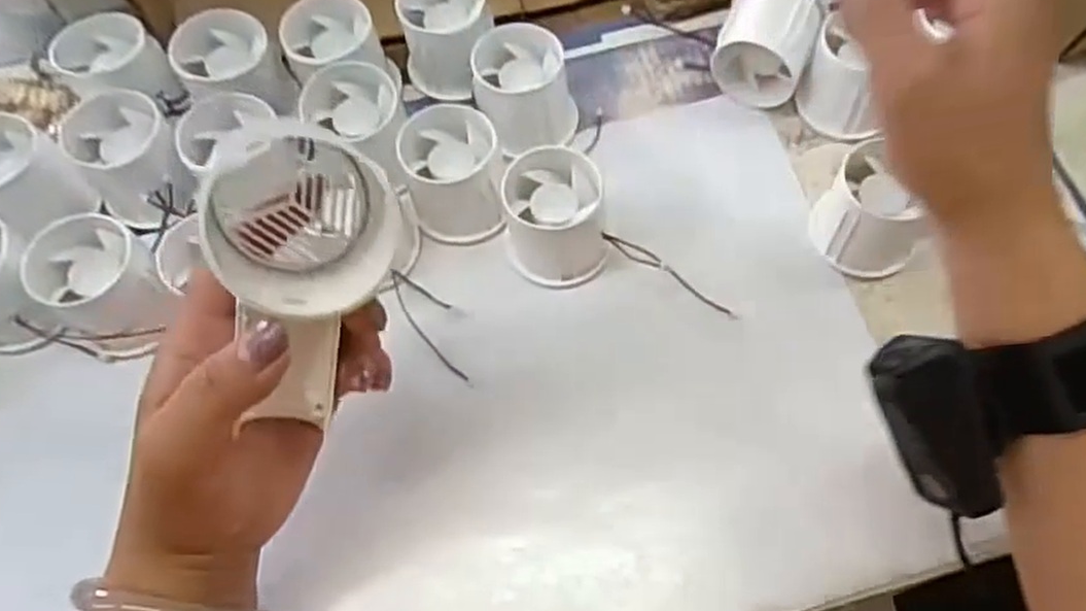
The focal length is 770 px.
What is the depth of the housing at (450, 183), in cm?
41.7
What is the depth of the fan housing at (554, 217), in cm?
40.8
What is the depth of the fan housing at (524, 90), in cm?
43.9
